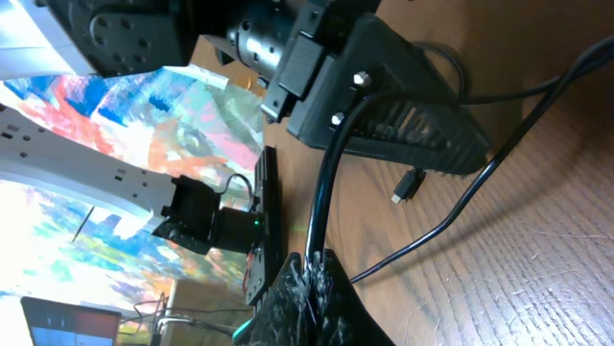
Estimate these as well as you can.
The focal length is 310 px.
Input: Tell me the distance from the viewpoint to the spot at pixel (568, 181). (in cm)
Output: 14.6 cm
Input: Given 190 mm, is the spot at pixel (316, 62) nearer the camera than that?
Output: yes
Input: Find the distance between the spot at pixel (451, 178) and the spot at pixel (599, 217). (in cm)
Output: 8.3 cm
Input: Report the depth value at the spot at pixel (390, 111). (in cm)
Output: 13.9 cm
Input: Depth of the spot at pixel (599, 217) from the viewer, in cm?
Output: 13.2 cm
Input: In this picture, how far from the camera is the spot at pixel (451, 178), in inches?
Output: 8.2 in
